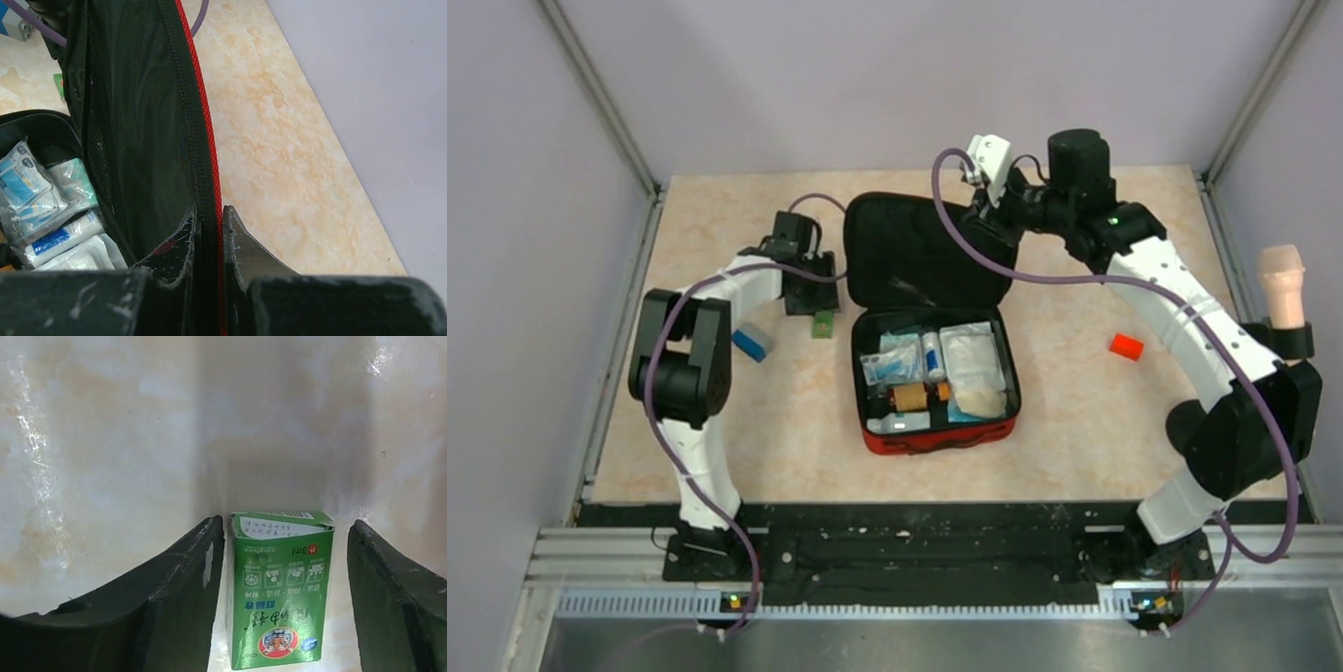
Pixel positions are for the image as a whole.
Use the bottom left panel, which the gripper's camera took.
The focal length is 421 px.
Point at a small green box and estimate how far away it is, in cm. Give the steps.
Pixel: (281, 588)
Endpoints: (232, 591), (327, 591)
Size in the image = 327 - 232 = 95 px
Physical size ≈ 3.4 cm
Distance from the camera = focal length × physical size / size in the image = 421 × 3.4 / 95 = 15.1 cm
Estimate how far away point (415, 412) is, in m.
0.149
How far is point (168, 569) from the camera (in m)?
0.096
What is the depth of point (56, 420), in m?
0.129
